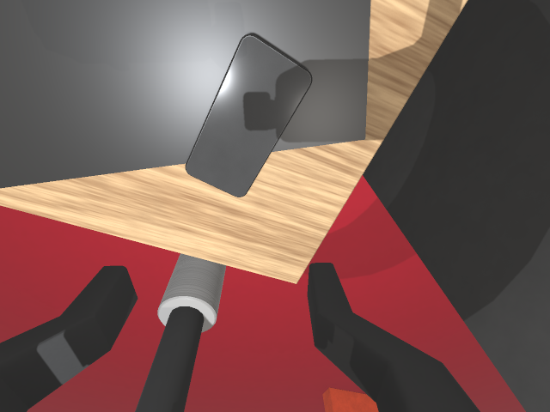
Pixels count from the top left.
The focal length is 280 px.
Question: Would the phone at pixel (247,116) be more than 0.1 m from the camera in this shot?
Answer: Yes

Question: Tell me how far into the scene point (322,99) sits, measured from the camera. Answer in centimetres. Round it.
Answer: 29 cm

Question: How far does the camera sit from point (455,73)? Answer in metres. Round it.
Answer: 0.77 m

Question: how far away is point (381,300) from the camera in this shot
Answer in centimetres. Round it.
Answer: 183 cm

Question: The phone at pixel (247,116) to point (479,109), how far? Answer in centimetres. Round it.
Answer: 64 cm

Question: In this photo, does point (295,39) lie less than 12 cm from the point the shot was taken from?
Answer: No

